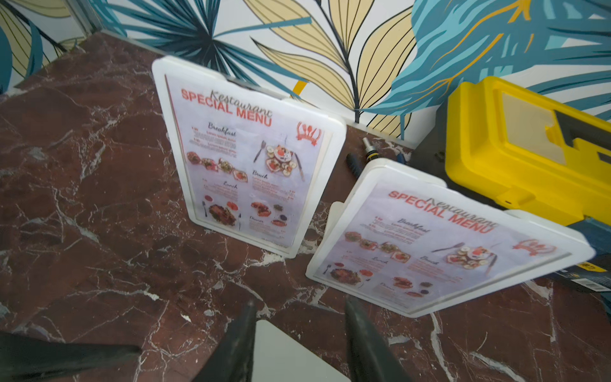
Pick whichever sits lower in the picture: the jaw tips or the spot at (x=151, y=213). The jaw tips are lower in the picture.
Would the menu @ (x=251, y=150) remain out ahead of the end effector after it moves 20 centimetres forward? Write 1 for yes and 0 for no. 0
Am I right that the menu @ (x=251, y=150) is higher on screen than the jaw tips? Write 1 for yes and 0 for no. 1.
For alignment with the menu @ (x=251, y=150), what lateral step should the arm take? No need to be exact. From here, 0.05 metres to the left.
